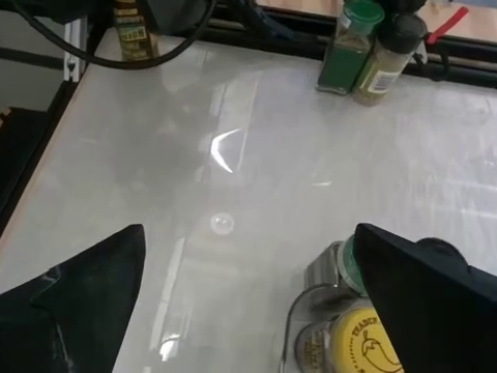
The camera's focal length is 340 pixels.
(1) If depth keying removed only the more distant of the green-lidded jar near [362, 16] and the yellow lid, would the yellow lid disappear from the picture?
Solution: no
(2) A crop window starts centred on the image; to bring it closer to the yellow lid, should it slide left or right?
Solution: right
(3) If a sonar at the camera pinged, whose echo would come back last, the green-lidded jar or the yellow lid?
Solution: the green-lidded jar
